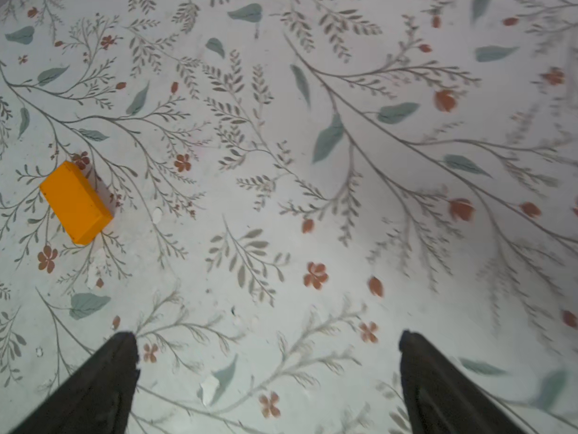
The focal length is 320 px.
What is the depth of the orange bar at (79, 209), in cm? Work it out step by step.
True size ~ 6.0 cm
Endpoints: (53, 171), (96, 234)
Size in pixels = sqrt((96 - 53)**2 + (234 - 171)**2) = 76 px
Distance from the camera = focal length * true size / size in pixels = 320 * 6.0 / 76 = 25.3 cm
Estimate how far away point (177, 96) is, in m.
0.265
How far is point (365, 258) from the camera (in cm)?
21.2
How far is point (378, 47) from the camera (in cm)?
24.8
